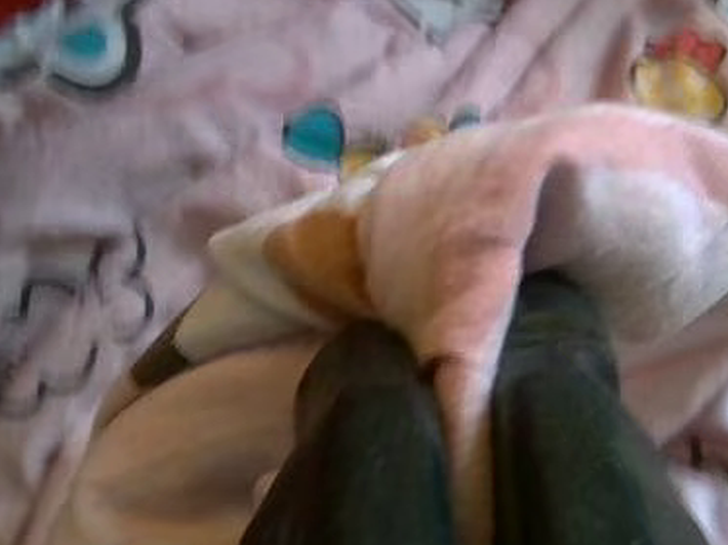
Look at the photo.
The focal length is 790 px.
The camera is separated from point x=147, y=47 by 43.7 cm.
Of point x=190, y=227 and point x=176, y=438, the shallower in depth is point x=176, y=438.
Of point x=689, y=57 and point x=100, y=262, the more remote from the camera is point x=689, y=57.
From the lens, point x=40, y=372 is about 38.8 cm away.
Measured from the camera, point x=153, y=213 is 40.2 cm away.
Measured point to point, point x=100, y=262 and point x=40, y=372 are 6.0 cm apart.
